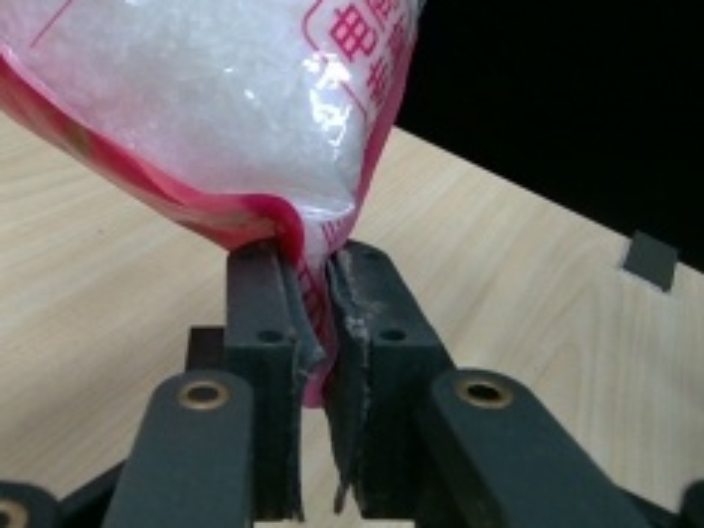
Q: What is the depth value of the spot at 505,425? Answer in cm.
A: 7.0 cm
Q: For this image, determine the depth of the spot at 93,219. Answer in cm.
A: 20.5 cm
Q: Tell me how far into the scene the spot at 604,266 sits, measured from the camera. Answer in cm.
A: 30.7 cm
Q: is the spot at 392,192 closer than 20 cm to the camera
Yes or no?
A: no
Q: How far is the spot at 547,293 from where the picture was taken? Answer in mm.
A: 270 mm
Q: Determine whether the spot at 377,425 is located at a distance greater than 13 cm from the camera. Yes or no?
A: no
